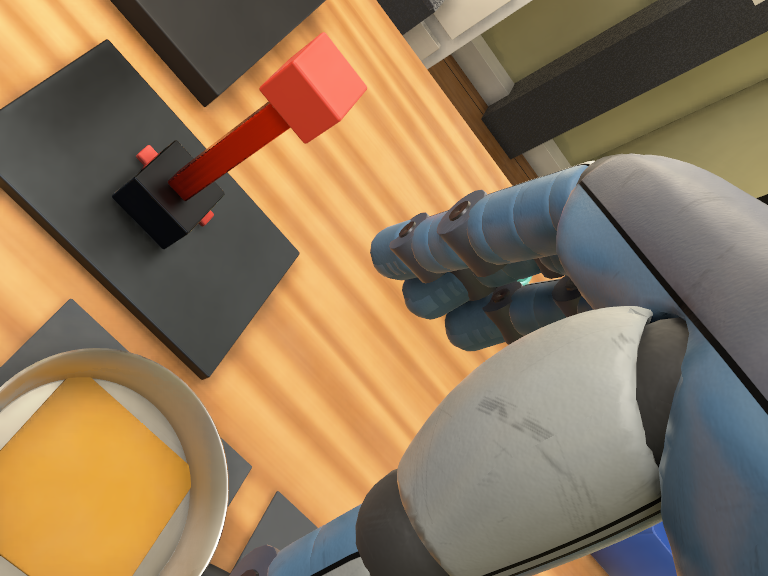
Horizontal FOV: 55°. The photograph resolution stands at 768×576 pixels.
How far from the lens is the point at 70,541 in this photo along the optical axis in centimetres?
47.0

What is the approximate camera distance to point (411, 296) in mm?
188

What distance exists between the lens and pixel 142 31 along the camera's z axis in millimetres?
631

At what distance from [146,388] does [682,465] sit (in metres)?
0.50

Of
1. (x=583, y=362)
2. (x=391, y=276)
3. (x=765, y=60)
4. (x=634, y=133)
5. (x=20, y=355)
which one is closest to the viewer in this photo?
(x=583, y=362)

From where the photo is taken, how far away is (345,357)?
696mm

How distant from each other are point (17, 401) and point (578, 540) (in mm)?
470

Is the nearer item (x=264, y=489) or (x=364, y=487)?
(x=264, y=489)

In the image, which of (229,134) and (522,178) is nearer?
(229,134)

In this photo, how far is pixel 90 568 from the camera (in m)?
0.47

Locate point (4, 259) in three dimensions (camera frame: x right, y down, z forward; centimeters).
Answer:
(-25.7, -1.9, 49.9)

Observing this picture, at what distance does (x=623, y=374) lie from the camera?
77 mm

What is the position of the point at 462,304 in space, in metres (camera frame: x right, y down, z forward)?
(0.020, 0.004, 0.192)

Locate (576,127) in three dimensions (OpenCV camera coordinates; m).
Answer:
(0.686, -0.572, 2.625)

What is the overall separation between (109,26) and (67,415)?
1.079ft

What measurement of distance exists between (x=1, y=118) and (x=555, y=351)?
0.53 m

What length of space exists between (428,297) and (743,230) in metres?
0.11

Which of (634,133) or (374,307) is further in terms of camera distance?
(634,133)

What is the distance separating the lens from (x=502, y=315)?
0.18 m

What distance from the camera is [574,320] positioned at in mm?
85

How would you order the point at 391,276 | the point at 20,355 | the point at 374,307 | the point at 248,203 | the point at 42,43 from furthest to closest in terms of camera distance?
the point at 374,307
the point at 248,203
the point at 42,43
the point at 20,355
the point at 391,276

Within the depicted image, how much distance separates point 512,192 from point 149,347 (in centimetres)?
46.7

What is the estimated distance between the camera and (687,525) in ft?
0.23
